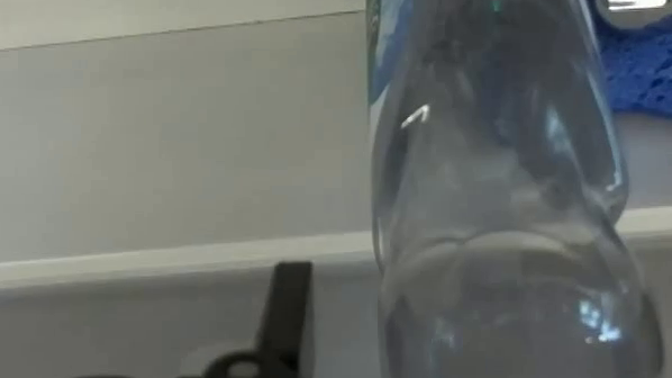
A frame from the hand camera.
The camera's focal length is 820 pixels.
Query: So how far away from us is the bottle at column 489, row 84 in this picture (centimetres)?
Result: Maybe 16cm.
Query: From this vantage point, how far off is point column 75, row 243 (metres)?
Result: Roughly 0.27m from the viewpoint.
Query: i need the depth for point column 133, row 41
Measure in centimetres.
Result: Approximately 32cm.
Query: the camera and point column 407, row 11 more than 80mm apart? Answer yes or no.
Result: yes
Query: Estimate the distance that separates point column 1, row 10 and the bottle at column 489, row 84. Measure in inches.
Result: About 9in, straight-line.
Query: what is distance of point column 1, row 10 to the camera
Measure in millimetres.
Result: It's 314mm away.
